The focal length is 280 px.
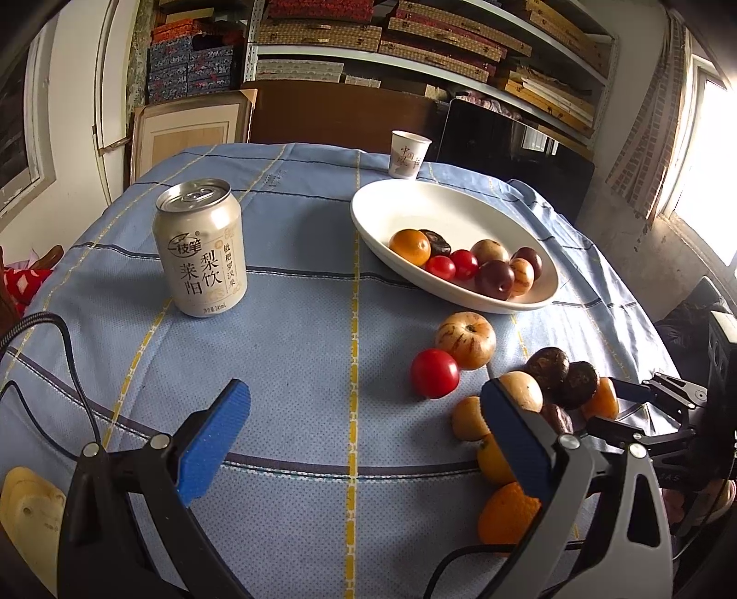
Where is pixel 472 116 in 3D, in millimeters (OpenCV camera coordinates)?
(480, -830, 994)

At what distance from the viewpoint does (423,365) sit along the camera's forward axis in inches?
6.71

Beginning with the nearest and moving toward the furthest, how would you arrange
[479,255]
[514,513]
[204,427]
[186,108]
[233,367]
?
[204,427], [514,513], [233,367], [479,255], [186,108]

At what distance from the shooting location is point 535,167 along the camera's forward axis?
1.131 metres

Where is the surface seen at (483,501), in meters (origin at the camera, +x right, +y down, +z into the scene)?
(0.072, 0.120, 0.130)

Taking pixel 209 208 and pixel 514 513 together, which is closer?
pixel 514 513

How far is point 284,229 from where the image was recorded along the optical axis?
0.293m

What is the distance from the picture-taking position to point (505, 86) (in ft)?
2.980

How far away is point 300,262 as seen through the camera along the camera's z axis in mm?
257

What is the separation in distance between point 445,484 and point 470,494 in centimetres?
1.8

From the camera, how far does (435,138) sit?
1.132 m

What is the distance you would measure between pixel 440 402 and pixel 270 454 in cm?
11.4

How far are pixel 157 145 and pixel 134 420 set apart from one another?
1.406 metres

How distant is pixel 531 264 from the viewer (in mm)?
267

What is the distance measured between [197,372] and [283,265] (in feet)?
0.417

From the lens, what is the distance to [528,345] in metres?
0.234

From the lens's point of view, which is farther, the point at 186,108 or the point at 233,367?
the point at 186,108

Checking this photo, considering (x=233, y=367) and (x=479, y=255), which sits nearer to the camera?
(x=233, y=367)

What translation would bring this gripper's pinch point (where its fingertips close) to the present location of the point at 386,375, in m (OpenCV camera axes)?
(0.015, 0.014, 0.057)

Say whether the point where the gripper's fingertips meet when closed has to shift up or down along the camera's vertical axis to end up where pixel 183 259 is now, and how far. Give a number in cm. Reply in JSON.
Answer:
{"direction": "up", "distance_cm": 6.3}

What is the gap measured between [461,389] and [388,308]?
0.087 meters

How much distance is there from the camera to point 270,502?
115mm

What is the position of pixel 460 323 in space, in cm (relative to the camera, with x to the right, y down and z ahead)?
(6.9, 1.4, 19.5)

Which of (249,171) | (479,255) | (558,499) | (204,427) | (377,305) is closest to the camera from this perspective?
(558,499)

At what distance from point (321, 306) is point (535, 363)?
7.10 inches

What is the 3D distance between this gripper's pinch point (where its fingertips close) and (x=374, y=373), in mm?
59

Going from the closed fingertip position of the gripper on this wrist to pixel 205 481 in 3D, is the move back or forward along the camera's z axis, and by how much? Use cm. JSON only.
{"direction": "back", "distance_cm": 6.6}
